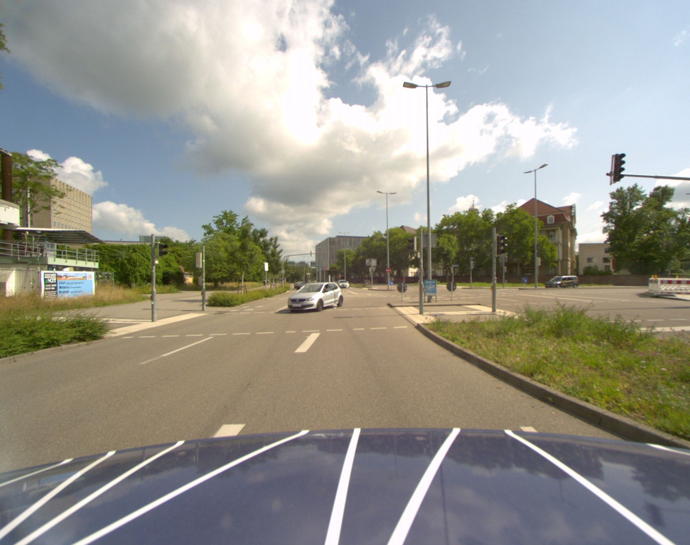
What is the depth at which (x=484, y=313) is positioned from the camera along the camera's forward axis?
12.0 m

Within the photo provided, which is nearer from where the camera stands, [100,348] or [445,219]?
[100,348]

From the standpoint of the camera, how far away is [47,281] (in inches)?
657

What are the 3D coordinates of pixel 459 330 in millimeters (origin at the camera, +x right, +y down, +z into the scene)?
(2951, 1511, 7378)

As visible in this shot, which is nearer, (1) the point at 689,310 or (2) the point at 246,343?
(2) the point at 246,343

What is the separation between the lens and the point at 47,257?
69.4 ft

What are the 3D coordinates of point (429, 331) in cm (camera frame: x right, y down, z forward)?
(225, 158, 764)

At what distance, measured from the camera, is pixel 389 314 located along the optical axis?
42.6 feet

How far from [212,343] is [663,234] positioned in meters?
88.6

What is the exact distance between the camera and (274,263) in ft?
110

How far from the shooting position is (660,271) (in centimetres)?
6351

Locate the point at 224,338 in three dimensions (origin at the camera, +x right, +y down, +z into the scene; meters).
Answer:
(-3.62, 2.01, 9.01)

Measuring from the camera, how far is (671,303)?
14.4 metres

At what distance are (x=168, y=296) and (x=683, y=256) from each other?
90.2m

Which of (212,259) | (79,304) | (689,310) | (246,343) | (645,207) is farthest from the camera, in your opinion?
(645,207)

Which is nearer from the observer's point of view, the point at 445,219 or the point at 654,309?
the point at 654,309

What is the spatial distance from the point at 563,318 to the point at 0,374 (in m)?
12.1

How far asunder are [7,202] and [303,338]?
28548 millimetres

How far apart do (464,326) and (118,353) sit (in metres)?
9.19

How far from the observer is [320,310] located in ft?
47.5

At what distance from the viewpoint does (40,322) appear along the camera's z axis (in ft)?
24.4

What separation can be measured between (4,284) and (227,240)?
2472 cm

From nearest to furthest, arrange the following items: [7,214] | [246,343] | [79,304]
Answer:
1. [246,343]
2. [79,304]
3. [7,214]
